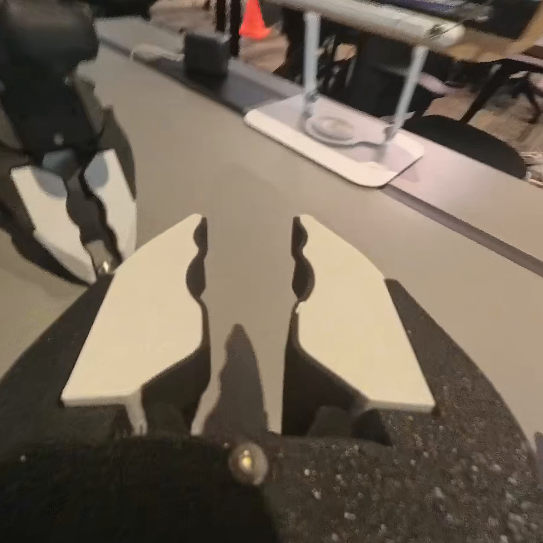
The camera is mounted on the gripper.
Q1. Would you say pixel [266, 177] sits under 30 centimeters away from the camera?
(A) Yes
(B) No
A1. (B) No

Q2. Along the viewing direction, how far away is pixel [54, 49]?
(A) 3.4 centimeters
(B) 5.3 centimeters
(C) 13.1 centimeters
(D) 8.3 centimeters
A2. (C) 13.1 centimeters

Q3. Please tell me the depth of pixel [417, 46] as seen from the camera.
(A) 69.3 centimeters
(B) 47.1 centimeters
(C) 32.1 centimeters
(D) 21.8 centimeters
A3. (C) 32.1 centimeters

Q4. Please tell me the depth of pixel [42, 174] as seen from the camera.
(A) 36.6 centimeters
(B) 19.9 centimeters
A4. (B) 19.9 centimeters

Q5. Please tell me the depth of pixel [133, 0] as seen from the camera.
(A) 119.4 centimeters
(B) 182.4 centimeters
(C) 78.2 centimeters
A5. (B) 182.4 centimeters

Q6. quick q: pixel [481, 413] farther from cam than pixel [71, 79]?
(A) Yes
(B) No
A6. (B) No

